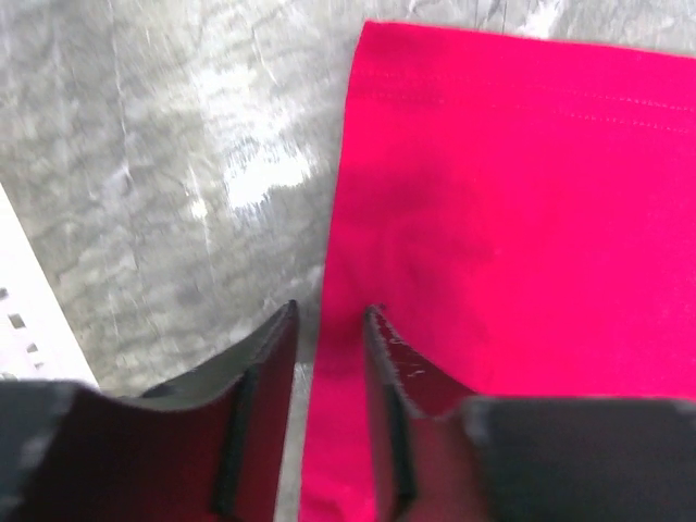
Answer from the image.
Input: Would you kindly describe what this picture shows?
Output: The picture shows dark gripper fingers over the edge of a bright red piece of fabric with stitched lines, lying on a shiny, mottled grey surface, with part of a white object at the left edge.
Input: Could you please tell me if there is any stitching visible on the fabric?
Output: Yes, lines of stitching can be seen near the fabric's top edge.
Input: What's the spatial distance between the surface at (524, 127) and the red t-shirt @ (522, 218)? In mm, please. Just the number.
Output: 29
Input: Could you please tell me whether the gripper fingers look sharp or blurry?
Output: The gripper fingers look rather blurry.
